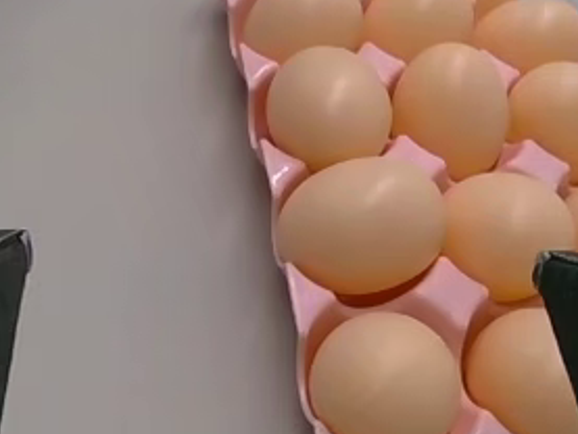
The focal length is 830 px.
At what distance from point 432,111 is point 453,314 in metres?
0.072

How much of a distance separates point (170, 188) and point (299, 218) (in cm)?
6.4

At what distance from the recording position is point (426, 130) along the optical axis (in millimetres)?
276

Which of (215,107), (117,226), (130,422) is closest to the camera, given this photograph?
(130,422)

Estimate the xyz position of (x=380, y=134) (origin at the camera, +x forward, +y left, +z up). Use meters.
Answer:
(0.266, -0.029, 0.026)

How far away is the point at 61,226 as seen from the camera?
0.854 ft

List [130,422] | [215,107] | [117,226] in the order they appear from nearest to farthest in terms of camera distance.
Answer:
[130,422]
[117,226]
[215,107]

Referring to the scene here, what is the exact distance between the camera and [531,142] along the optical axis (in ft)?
0.940

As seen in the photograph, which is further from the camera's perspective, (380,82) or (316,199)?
(380,82)

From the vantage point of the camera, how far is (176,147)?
0.970 feet

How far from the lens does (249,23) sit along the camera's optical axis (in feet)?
0.980

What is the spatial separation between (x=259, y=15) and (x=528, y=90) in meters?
0.098

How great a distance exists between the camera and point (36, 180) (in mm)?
270

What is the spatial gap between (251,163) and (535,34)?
0.116 m

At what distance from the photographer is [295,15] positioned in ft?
0.956

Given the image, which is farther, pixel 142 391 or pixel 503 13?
pixel 503 13

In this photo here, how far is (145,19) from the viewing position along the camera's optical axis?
336 millimetres

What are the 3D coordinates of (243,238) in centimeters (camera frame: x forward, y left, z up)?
(27.7, 1.6, -0.7)

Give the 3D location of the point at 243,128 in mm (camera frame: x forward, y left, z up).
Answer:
(311, 17, 34)

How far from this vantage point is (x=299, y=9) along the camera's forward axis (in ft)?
0.960

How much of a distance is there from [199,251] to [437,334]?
0.081 m

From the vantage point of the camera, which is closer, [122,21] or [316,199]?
[316,199]

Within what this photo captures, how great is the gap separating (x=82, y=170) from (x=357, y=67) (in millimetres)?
98
